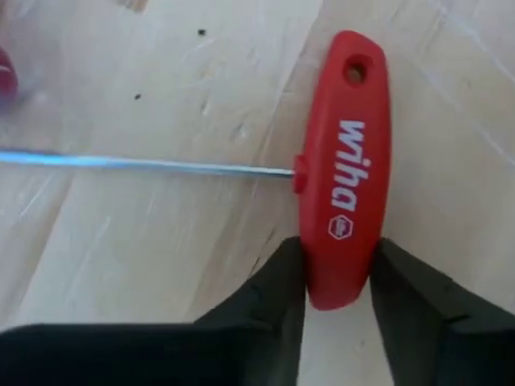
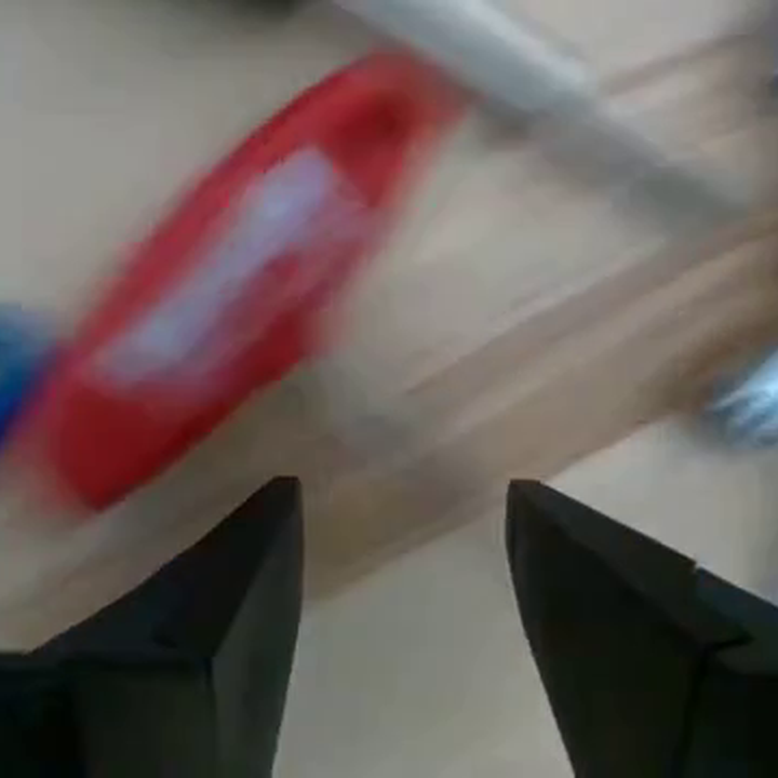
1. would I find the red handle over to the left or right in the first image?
Right
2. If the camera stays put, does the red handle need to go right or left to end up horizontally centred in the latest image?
Right
